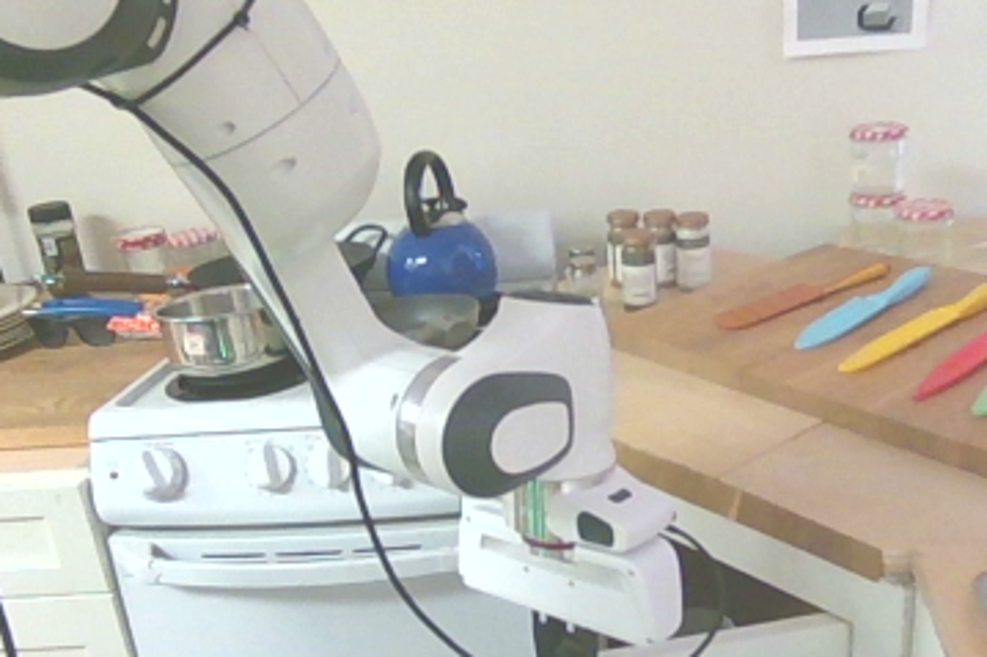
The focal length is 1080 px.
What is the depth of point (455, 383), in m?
0.70
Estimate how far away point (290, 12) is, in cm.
53.5
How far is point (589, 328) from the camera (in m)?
0.77
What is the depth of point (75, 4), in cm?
41.1
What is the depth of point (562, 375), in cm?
74.1
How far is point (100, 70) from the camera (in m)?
0.44
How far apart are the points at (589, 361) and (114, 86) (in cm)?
35.8
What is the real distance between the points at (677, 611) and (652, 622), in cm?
2.7
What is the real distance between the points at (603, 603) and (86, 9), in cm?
53.7
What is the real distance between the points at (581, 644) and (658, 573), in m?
0.11
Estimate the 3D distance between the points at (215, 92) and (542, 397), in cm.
28.4
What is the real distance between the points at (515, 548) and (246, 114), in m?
0.43
